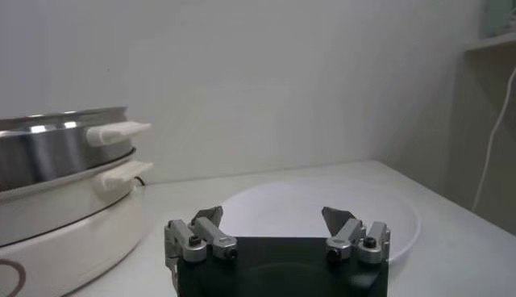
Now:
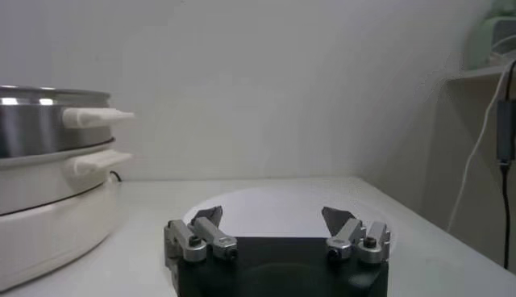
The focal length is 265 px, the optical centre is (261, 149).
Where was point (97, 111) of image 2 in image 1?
[117, 127]
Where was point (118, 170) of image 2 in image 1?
[140, 175]
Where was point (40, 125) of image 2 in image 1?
[67, 147]
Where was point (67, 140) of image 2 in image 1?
[93, 158]
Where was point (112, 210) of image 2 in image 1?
[140, 217]
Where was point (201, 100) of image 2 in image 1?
[213, 99]
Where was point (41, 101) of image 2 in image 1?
[66, 124]
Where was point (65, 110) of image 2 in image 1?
[88, 130]
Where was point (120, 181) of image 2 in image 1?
[143, 185]
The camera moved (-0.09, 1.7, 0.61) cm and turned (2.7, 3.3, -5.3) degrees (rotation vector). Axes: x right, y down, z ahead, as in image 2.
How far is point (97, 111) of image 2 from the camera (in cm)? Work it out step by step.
In image 1: (117, 127)
Lens distortion: small
With the camera's turn undone = (117, 127) rotated by (-2.7, -3.3, 5.3) degrees = (99, 125)
Shift in y = 125 - 111 = 14 px
Pixels from centre = 125 - 149 = -24 px
Depth = (focal length * move down - pixels from centre * move ahead) / shift = (265 * 1.7 - (-24) * 0.61) / 14 = (450.5 - (-14.64)) / 14 = 465.14 / 14 = 33.2 cm
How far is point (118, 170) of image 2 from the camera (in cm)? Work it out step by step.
In image 1: (140, 175)
Lens distortion: small
With the camera's turn undone = (140, 175) rotated by (-2.7, -3.3, 5.3) degrees = (118, 176)
Shift in y = 176 - 170 = 6 px, too small to triangulate
Depth: about 72.6 cm
